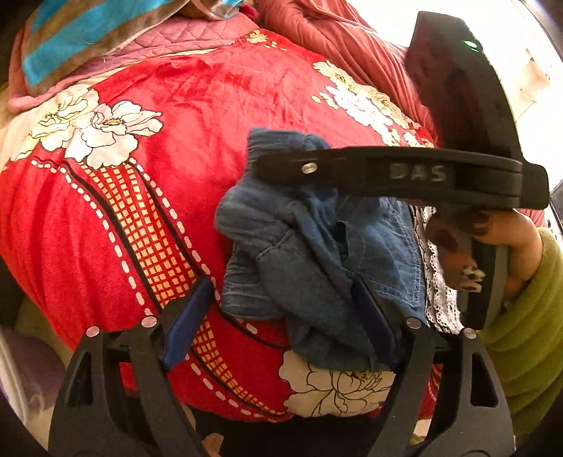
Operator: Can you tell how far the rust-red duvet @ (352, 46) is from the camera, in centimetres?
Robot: 46.7
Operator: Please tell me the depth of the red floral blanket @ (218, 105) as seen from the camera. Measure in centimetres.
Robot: 19.7
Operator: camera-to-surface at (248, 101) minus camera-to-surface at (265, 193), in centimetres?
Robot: 12.1
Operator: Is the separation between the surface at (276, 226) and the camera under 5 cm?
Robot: No
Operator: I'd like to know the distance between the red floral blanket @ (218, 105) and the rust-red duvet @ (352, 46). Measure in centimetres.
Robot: 57.4
